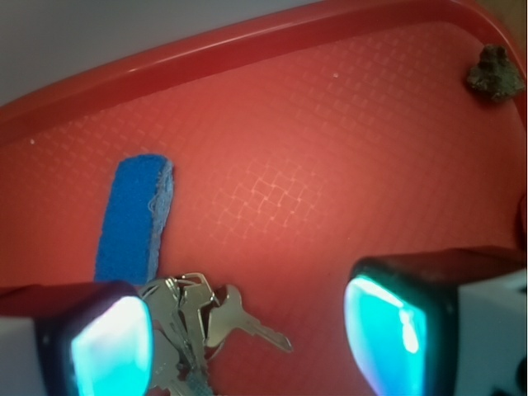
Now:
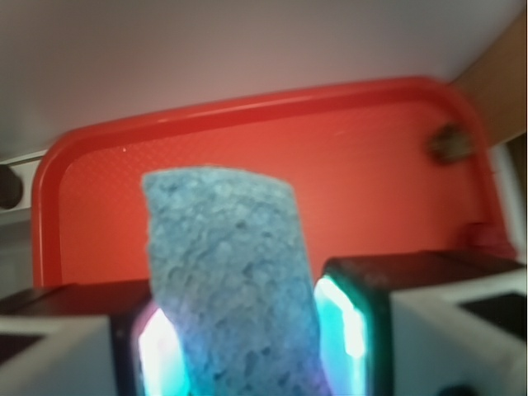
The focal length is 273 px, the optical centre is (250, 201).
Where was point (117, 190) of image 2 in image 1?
[44, 193]
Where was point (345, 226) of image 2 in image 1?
[366, 206]
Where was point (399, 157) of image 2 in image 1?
[431, 101]
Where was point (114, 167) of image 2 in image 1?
[36, 161]
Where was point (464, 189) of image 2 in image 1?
[518, 137]
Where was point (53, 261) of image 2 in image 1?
out of view
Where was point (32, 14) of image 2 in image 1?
out of view
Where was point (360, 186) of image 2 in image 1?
[381, 146]
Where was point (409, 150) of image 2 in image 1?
[443, 90]
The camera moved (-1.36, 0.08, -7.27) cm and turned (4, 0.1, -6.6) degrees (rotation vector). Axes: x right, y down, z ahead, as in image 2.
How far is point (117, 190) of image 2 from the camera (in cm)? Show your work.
Same point in image 1: (44, 193)
Lens distortion: too large to triangulate
Estimated depth: about 24.0 cm
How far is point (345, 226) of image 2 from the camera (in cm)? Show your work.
Same point in image 1: (366, 206)
Lens distortion: small
Corrected for the turn = (366, 206) rotated by (-4, -0.1, 6.6) degrees = (364, 238)
Shift in x = 364 - 345 = 19 px
Pixels from centre = 364 - 250 = 114 px
Depth = (focal length * move right - pixels from centre * move ahead) / shift = (273 * (-1.36) - 114 * (-7.27)) / 19 = (-371.28 - (-828.78)) / 19 = 457.5 / 19 = 24.1 cm
